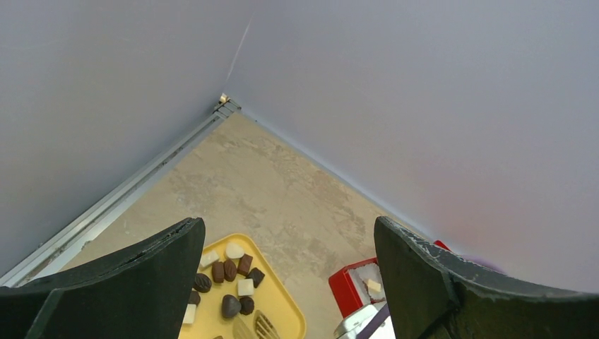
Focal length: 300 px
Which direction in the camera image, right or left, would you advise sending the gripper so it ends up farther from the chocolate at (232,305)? right
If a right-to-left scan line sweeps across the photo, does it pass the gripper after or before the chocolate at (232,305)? before
